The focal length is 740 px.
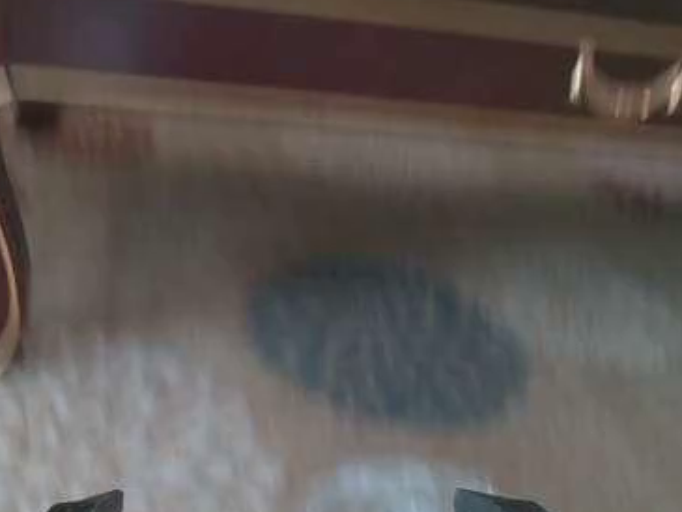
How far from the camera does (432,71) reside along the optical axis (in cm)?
69.1

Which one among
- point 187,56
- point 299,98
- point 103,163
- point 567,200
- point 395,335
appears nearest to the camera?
point 187,56

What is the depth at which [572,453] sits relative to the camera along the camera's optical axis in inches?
32.08

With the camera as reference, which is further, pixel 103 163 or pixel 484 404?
pixel 103 163

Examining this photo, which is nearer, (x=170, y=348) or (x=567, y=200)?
(x=170, y=348)

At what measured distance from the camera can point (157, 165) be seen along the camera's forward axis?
1238mm

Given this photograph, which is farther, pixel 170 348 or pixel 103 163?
pixel 103 163

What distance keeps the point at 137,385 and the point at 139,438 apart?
7.9 centimetres

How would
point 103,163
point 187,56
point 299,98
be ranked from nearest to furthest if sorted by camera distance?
point 187,56 → point 299,98 → point 103,163

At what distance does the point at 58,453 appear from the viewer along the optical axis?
0.649 m

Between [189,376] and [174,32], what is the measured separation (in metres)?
0.359

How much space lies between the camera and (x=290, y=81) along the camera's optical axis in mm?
660

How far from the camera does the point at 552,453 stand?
2.647 ft

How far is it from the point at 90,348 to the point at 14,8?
1.214 ft

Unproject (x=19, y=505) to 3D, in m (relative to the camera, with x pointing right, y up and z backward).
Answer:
(-0.275, -0.213, -0.585)

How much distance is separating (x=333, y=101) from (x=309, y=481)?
0.353 m

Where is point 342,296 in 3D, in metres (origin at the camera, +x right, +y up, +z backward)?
(0.001, -0.055, -0.992)

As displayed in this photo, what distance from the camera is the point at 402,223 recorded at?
1226mm

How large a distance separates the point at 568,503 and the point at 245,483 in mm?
323

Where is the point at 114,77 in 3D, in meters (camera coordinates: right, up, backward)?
(-0.190, 0.149, -0.618)

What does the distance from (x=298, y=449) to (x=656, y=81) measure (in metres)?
0.492

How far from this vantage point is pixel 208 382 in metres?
0.785

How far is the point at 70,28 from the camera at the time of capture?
1.926 feet
